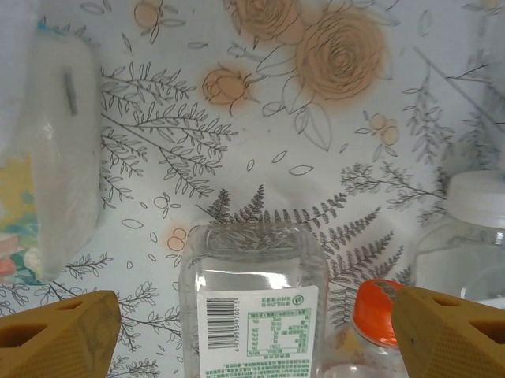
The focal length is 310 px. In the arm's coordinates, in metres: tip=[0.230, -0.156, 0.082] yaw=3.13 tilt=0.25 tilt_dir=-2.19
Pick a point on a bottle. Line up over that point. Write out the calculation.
Bottle: pixel (253, 279)
Spot straight below the gripper: (238, 238)
Error right in the picture ≈ 0.004 m
Error up in the picture ≈ -0.013 m
Picture right, in the arm's axes = (cos(yaw), sin(yaw)) = (cos(3.13), sin(3.13)) = (-1.000, 0.012)
Picture up, in the arm's axes = (-sin(yaw), cos(yaw)) = (-0.012, -1.000)
Move = error right × picture right + error up × picture up = 0.004 × (-1.000, 0.012) + (-0.013) × (-0.012, -1.000) = (-0.004, 0.013) m
Target = tip + move = (0.230, -0.156) + (-0.004, 0.013) = (0.226, -0.143) m
Distance to move = √((-0.004)² + 0.013²) = 0.014 m
Lined up to begin with (within 0.02 m)? 0.014 < 0.02, so yes
